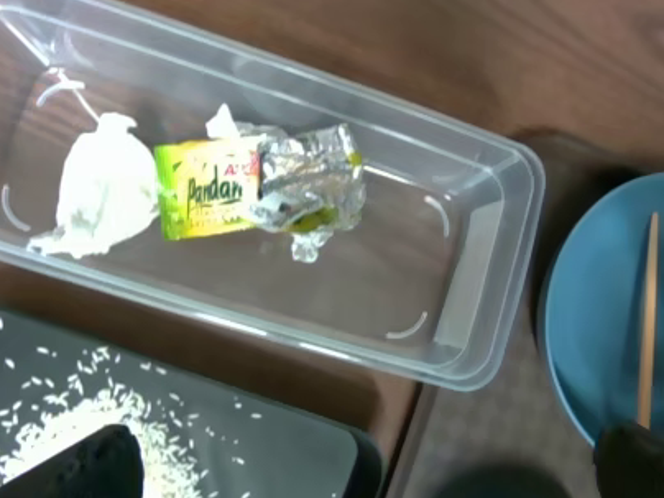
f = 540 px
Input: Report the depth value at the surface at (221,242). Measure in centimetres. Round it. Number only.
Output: 35
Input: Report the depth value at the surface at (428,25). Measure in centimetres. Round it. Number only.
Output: 39
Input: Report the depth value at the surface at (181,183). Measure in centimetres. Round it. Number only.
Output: 33
